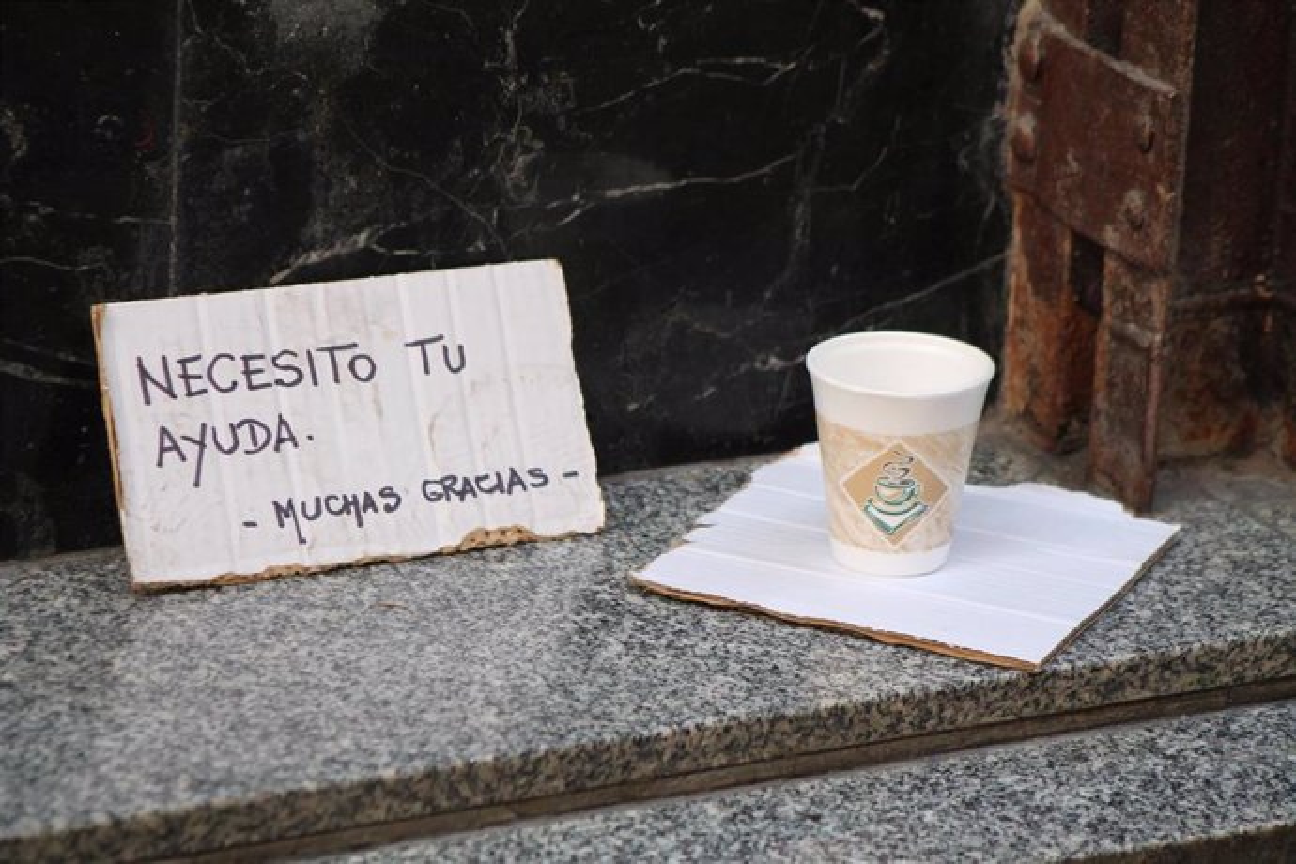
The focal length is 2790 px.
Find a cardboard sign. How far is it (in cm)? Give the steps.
Position in the image: (346, 423)
Edge pixels: (109, 442), (583, 404)
Size in pixels = sqrt((583 - 109)**2 + (442 - 404)**2) = 476 px
Real size ~ 20.6 cm
Distance = focal length * real size / size in pixels = 2790 * 20.6 / 476 = 120.7 cm
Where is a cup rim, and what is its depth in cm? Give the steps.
Position in the image: (908, 337)
Edge pixels: (806, 359), (994, 365)
Size in pixels = sqrt((994 - 806)**2 + (365 - 359)**2) = 188 px
Real size ~ 8.0 cm
Distance = focal length * real size / size in pixels = 2790 * 8.0 / 188 = 118.7 cm
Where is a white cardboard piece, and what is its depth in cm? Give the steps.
Position in the image: (941, 611)
Edge pixels: (637, 573), (1141, 573)
Size in pixels = 1141 - 637 = 504 px
Real size ~ 21.7 cm
Distance = focal length * real size / size in pixels = 2790 * 21.7 / 504 = 120.1 cm
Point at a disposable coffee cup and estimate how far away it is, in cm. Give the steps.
Position in the image: (896, 444)
Edge pixels: (887, 575), (902, 333)
Size in pixels = sqrt((902 - 887)**2 + (575 - 333)**2) = 242 px
Real size ~ 10.2 cm
Distance = focal length * real size / size in pixels = 2790 * 10.2 / 242 = 117.6 cm
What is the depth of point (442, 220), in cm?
124.5
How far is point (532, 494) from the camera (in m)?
1.233
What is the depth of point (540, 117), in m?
1.241
